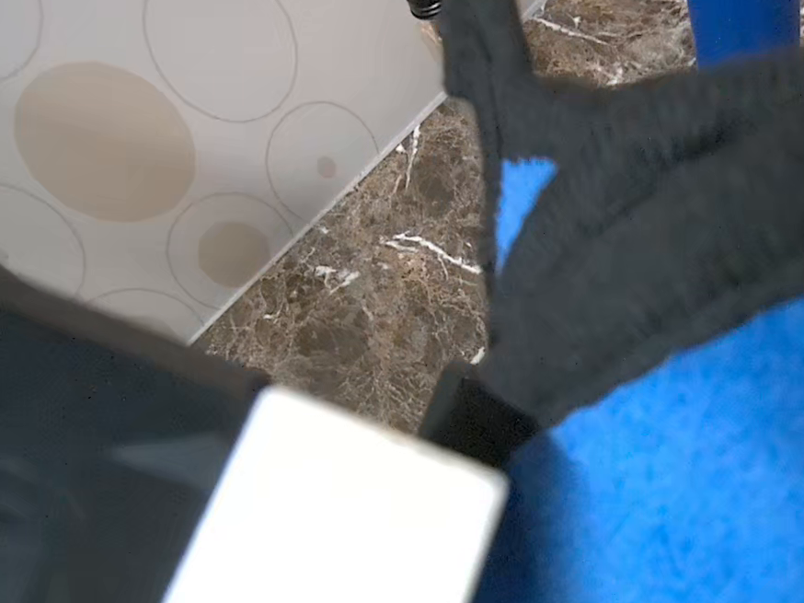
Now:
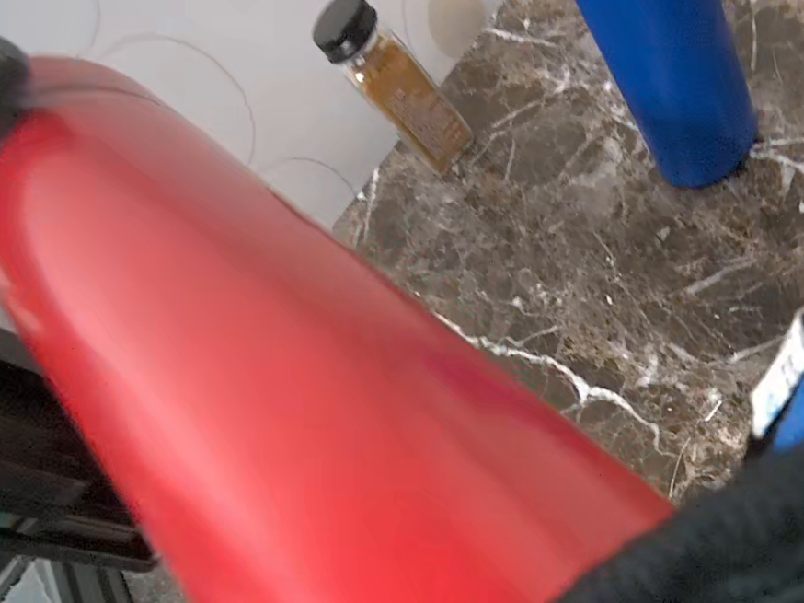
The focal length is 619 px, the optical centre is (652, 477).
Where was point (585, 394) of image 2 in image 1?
hidden
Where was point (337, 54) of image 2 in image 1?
[422, 11]
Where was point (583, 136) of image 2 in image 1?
hidden
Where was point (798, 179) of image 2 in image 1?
out of view
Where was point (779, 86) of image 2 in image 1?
out of view
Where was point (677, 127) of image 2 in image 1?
hidden
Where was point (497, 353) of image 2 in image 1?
hidden
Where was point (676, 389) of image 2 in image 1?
hidden
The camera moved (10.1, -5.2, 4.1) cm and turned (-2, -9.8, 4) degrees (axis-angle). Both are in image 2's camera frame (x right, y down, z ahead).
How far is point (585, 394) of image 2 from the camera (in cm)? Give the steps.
In image 1: hidden, so can't triangulate
Depth ≈ 36.4 cm
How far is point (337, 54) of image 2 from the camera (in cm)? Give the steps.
In image 1: (422, 11)
Lens distortion: small, but non-square pixels can throw off triangulation
Depth ≈ 40.3 cm
